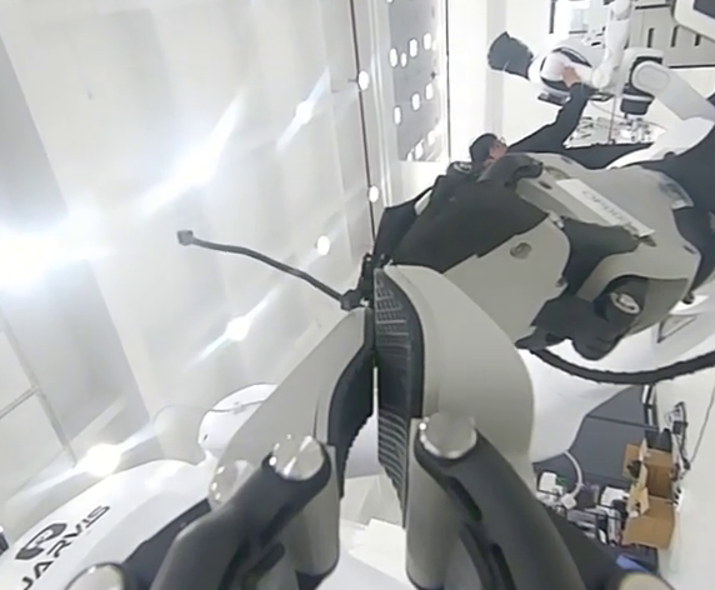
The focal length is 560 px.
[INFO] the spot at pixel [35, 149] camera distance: 434 cm.
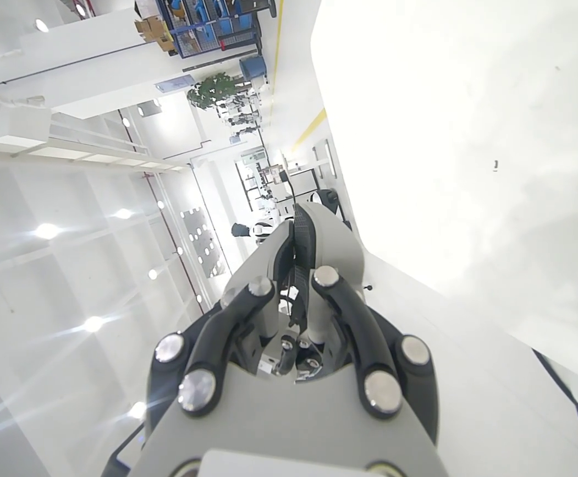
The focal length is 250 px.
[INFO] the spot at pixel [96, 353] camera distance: 462 cm.
